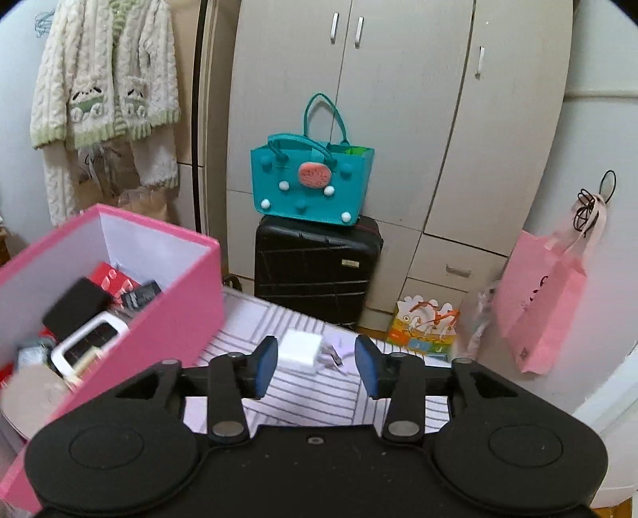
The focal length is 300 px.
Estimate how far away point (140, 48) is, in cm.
66.5
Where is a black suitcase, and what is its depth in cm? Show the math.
Location: (315, 271)
Edge pixels: (255, 242), (373, 278)
Apparent size = sqrt((373 - 255)**2 + (278 - 242)**2) = 123 px
Actual size ~ 35.4 cm
Depth = focal length * actual size / apparent size = 300 * 35.4 / 123 = 86.3 cm
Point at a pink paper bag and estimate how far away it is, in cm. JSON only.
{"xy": [538, 303], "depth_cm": 55.7}
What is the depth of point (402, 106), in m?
0.74
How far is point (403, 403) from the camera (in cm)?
6.6
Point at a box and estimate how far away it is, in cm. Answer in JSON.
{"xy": [176, 303], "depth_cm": 22.5}
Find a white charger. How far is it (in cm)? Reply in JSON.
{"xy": [301, 351], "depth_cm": 29.3}
